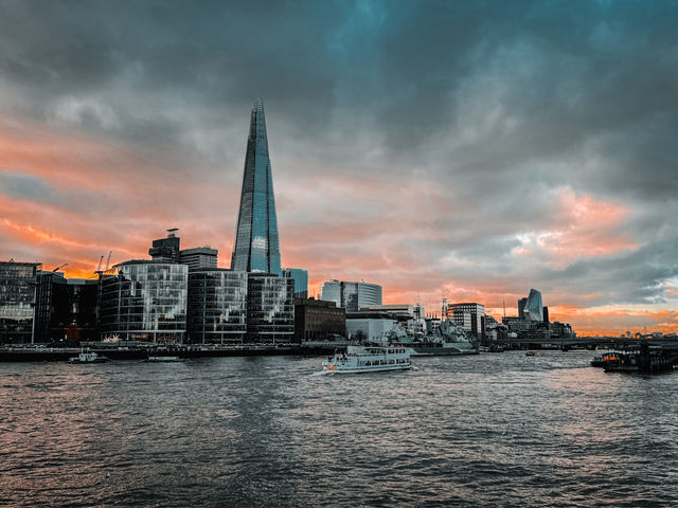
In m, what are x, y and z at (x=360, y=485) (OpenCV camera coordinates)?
(1.44, 15.31, 36.41)

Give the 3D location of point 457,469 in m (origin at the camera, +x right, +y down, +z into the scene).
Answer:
(8.69, 15.85, 40.47)

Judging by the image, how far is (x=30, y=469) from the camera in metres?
39.7

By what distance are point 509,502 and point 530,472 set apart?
7443 mm

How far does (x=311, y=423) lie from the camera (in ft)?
190

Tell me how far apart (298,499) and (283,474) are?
557 centimetres

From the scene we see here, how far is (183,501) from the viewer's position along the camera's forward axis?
1288 inches

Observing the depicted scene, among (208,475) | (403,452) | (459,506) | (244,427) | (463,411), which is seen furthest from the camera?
(463,411)

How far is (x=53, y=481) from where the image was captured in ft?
121

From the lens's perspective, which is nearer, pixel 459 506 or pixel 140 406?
pixel 459 506

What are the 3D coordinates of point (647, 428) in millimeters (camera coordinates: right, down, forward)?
(32159, 18148, 57312)

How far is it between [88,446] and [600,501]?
39.7 m

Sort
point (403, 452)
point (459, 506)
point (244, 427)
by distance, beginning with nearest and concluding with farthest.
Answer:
point (459, 506) → point (403, 452) → point (244, 427)

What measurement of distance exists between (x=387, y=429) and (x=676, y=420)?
3393cm

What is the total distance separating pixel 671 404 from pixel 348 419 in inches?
1840

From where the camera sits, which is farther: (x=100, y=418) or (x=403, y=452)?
(x=100, y=418)

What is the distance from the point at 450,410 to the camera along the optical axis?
69.0 metres

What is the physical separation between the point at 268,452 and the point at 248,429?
9.96m

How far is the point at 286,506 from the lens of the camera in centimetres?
3222

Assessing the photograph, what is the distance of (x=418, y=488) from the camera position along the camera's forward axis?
3591cm

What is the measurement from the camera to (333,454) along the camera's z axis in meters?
44.5

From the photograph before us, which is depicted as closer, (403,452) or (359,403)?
(403,452)

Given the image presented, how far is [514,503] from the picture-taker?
3309 centimetres
